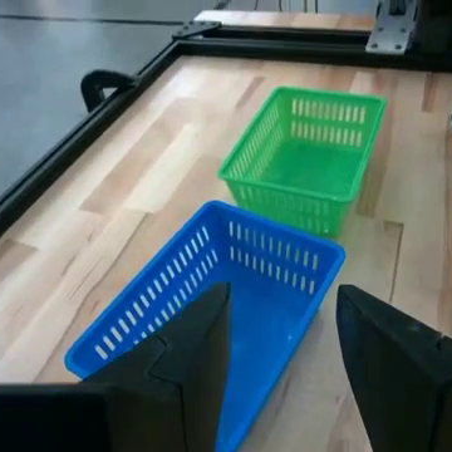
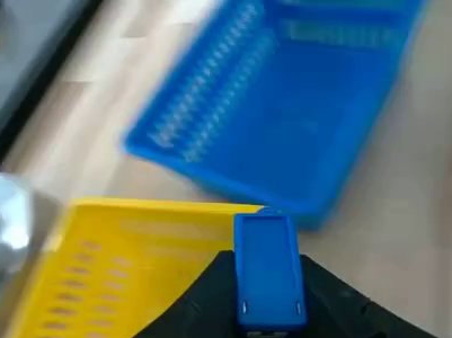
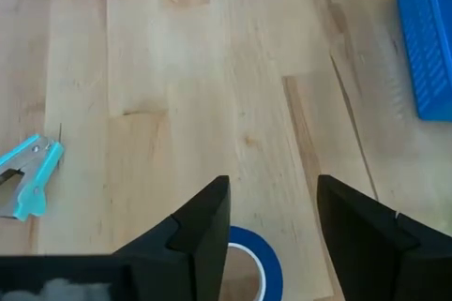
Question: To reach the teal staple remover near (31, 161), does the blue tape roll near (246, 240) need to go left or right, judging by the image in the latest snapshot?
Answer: Left

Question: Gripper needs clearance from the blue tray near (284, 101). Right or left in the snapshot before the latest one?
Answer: Left

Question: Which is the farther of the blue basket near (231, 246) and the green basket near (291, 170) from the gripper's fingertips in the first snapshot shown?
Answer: The green basket

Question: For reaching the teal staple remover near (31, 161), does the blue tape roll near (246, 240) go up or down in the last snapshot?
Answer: Up

